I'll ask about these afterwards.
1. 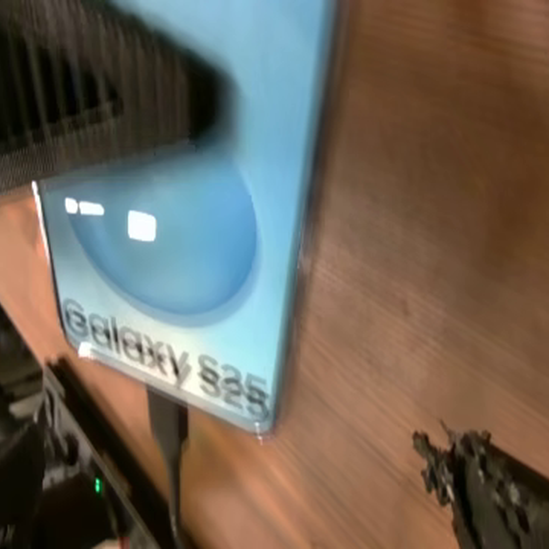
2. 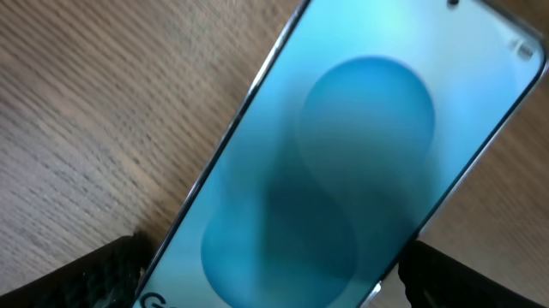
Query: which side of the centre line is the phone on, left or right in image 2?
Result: right
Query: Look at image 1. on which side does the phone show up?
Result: left
